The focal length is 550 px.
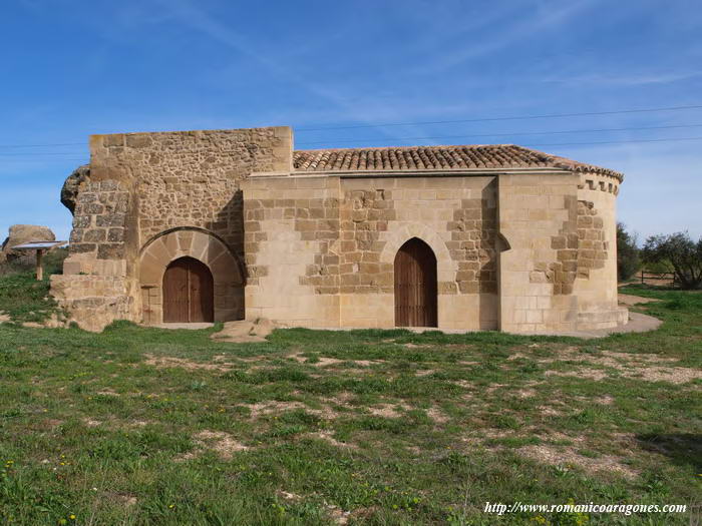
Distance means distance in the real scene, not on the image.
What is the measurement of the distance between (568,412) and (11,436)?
212 inches

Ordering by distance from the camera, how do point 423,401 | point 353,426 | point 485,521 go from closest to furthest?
point 485,521 < point 353,426 < point 423,401

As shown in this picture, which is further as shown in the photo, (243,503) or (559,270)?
(559,270)

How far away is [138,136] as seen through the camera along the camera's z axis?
1389cm

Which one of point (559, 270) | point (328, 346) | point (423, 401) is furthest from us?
point (559, 270)

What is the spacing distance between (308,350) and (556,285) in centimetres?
610

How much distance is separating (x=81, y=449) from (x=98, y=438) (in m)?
0.25

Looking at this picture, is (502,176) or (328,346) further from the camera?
(502,176)

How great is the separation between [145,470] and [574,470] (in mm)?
3275

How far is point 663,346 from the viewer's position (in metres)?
10.8

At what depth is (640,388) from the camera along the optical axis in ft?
23.8

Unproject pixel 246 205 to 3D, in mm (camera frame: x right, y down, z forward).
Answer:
(-2403, -1311, 12648)

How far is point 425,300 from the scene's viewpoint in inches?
509

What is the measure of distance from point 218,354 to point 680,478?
6.57 meters

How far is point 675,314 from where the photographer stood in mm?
16516

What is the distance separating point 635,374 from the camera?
8.16 meters

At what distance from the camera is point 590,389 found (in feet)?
23.3

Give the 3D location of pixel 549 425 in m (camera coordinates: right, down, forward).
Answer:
(2.00, 1.64, 5.56)

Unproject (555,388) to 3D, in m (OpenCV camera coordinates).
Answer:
(2.63, 1.62, 7.11)

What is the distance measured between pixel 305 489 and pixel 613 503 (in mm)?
2122

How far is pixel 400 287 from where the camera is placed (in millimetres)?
12961

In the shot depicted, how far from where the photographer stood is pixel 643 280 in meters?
36.4

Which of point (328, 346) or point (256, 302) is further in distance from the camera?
point (256, 302)
